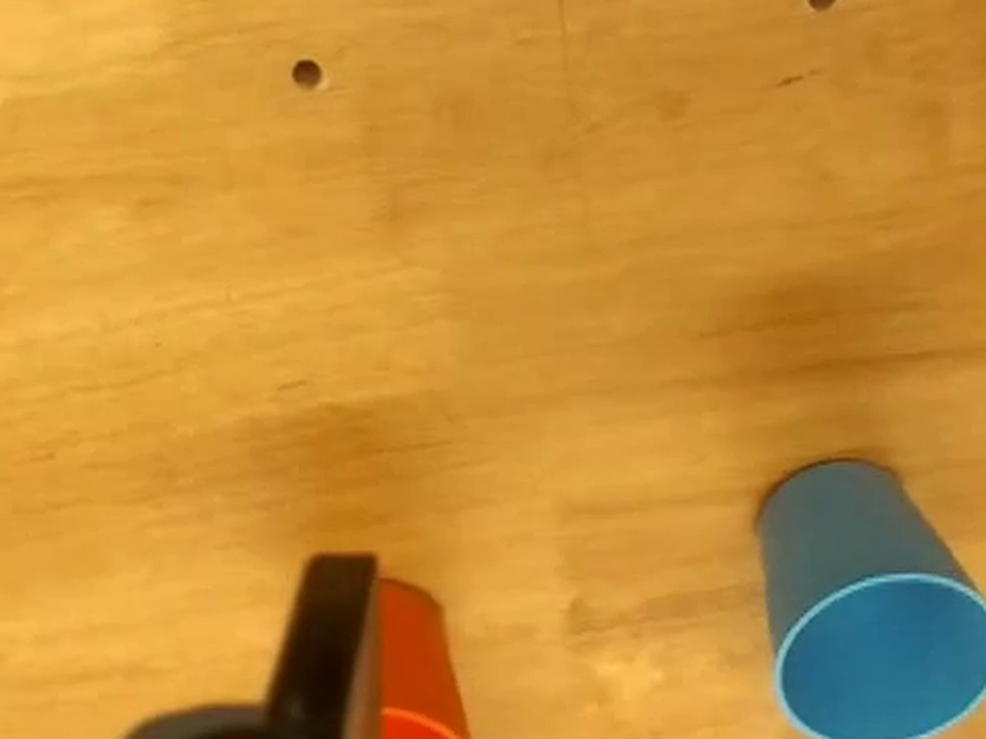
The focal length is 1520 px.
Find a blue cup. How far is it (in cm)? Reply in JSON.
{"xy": [885, 627], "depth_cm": 56.6}
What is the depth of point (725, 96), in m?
0.50
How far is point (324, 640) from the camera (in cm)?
13.6
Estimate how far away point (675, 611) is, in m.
0.60
